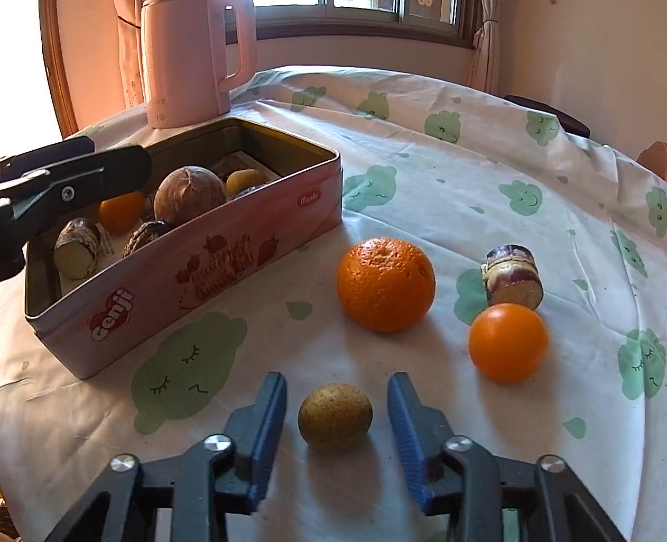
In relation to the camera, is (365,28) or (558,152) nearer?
(558,152)

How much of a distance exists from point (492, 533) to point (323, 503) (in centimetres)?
7.1

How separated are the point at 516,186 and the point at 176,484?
334 millimetres

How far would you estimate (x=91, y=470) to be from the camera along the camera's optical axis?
0.298 ft

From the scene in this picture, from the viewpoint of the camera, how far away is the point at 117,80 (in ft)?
2.46

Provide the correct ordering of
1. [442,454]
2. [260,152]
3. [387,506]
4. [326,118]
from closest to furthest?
[442,454]
[387,506]
[260,152]
[326,118]

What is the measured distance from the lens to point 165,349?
0.14m

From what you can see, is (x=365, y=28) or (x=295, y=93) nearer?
(x=295, y=93)

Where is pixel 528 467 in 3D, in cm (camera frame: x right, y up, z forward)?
(5.4, -5.3, 6.5)

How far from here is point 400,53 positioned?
4.720ft

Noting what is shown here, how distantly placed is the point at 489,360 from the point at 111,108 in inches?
47.67

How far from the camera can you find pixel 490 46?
1601mm

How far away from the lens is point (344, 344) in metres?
0.15

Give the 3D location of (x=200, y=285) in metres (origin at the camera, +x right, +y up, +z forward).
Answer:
(-0.069, -0.007, 0.158)

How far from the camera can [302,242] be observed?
199 millimetres

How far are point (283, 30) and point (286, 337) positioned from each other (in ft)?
4.47

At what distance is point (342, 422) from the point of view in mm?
103

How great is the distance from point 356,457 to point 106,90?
1200 millimetres

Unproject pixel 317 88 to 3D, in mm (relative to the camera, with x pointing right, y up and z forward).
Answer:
(-23, 258, 405)

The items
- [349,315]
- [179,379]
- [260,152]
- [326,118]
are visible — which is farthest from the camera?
[326,118]

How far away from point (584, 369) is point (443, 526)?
0.11 meters

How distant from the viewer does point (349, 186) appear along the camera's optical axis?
25.1cm

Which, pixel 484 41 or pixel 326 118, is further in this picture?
pixel 484 41
